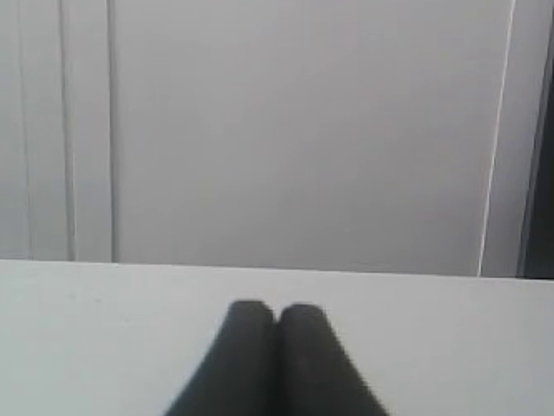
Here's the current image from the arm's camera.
The 3D distance between the spot at pixel <353, 95> and the spot at pixel <273, 298> comes to 507 mm.
Seen from the camera, the spot at pixel <128, 102> lies at a depth of 1157 mm.
When the spot at pixel <353, 95> and the spot at pixel <273, 298> are compared by distance to the camera, the closer is the spot at pixel <273, 298>.
In camera coordinates, the spot at pixel <108, 252> has a depth of 1237 mm.
Depth comparison of the spot at pixel <67, 233> and the spot at pixel <471, 313>: the farther is the spot at pixel <67, 233>.
The spot at pixel <128, 102> lies at a distance from the spot at pixel <152, 253> of about 233 mm.
